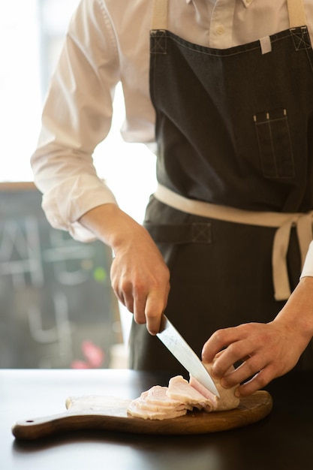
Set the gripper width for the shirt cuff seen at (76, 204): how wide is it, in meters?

Just about 0.124 m.

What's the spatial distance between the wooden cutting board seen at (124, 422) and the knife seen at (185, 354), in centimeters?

It comes to 17.9 cm.

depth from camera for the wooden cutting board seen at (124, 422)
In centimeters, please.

Roughly 172.2 cm from the viewpoint.

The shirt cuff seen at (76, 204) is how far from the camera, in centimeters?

Approximately 210.1 cm.

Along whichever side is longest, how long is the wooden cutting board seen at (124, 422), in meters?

I make the wooden cutting board seen at (124, 422) about 0.397 m.

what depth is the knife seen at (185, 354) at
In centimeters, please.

Close to 184.2 cm.

